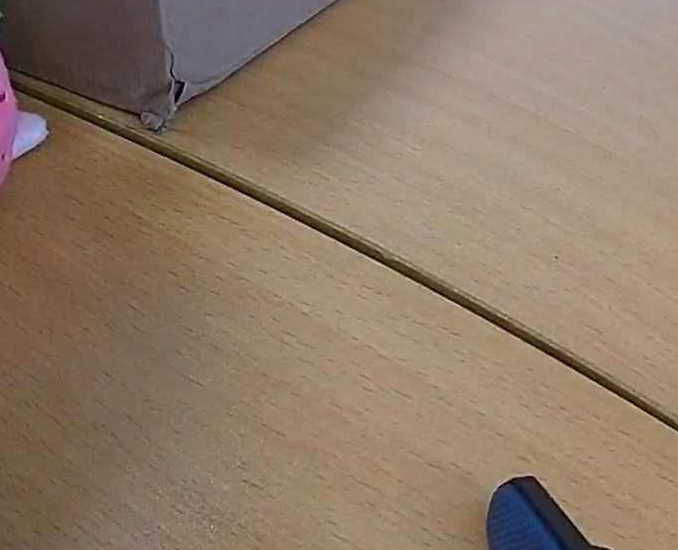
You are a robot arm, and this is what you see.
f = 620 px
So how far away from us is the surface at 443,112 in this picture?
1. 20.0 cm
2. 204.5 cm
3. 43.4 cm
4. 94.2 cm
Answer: 1
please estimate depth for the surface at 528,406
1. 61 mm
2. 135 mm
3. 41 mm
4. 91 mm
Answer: 2
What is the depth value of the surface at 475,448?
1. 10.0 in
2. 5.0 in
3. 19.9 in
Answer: 2
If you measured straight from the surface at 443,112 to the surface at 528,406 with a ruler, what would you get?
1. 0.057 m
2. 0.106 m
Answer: 2
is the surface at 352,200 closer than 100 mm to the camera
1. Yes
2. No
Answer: 2
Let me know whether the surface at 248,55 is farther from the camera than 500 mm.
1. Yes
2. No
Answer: 2
